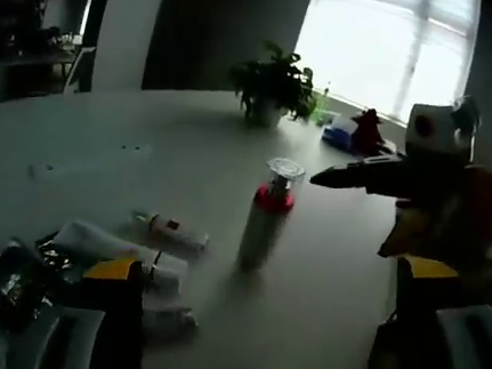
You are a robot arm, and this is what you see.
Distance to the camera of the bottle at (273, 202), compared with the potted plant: closer.
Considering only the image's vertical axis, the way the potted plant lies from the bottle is up.
